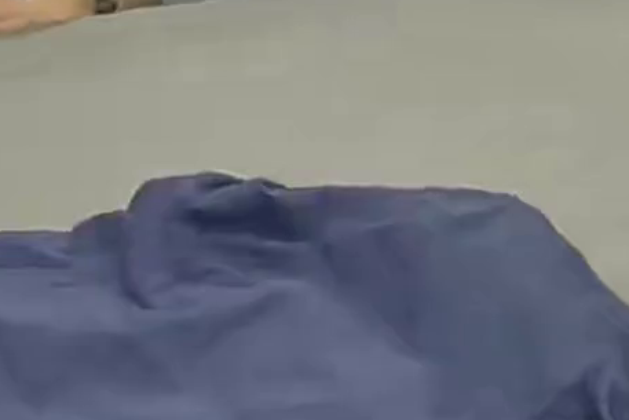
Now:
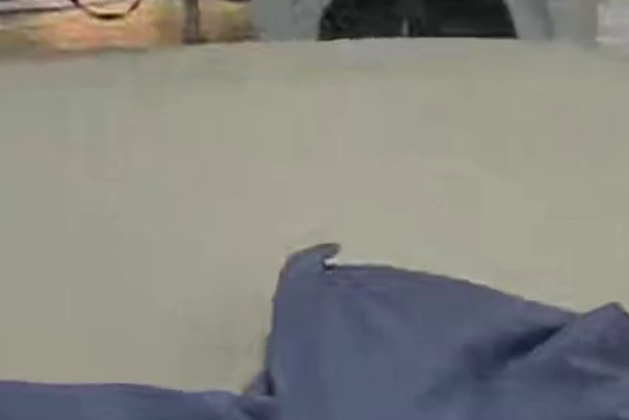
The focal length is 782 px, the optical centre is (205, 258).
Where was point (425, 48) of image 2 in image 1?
out of view
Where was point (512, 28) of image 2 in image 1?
out of view
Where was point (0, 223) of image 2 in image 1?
out of view
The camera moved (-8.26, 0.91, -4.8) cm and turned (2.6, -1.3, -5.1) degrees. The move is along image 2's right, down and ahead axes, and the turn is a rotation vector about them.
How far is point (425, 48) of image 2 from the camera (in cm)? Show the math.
In image 1: out of view, so can't triangulate
Depth ≈ 95.0 cm
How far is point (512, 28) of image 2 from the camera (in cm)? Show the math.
In image 1: out of view, so can't triangulate
Depth ≈ 124.2 cm
